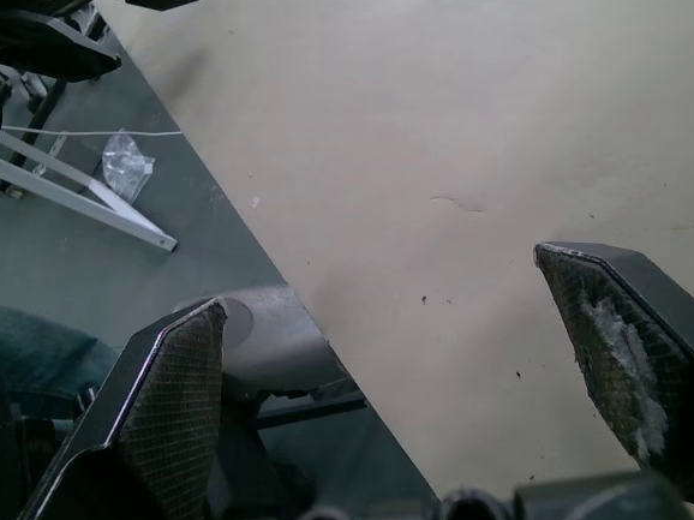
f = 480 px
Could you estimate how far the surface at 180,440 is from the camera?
2.9 inches.
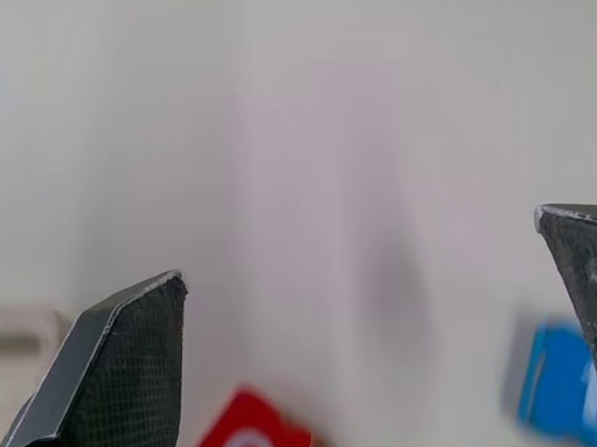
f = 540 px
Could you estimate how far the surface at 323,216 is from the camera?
6.9 inches.
